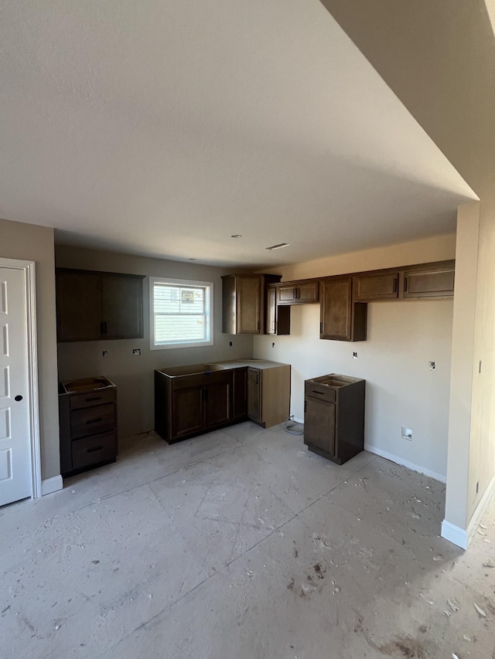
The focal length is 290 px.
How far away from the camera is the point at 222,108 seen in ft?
3.61

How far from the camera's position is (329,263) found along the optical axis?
13.1 feet

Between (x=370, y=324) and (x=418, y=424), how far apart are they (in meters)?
1.24

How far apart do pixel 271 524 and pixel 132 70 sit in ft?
9.46

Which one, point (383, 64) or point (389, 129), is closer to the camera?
point (383, 64)

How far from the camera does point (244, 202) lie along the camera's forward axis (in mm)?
2033

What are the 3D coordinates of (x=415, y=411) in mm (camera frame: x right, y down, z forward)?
(1864, 909, 3191)

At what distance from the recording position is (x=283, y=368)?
4.57 metres

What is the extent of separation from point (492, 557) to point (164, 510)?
2.52 m

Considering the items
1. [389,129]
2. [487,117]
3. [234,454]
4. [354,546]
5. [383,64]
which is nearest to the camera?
[383,64]

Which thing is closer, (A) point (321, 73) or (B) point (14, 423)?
(A) point (321, 73)

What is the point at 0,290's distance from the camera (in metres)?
2.45

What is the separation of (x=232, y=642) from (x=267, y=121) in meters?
2.52

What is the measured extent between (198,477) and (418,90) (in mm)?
3320

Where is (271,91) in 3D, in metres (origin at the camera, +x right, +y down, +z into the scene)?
(0.08, -0.84, 1.01)

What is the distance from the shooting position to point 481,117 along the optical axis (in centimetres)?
169

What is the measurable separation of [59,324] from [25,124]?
2428mm

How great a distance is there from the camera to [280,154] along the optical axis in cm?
142

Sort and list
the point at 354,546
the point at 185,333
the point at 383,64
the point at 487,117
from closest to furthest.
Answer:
the point at 383,64 → the point at 487,117 → the point at 354,546 → the point at 185,333

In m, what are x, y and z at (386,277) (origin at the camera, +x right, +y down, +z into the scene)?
(1.47, -0.55, 3.05)

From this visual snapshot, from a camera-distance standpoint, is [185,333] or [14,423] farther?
[185,333]

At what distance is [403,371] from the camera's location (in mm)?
3281

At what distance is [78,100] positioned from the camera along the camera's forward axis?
1.06m
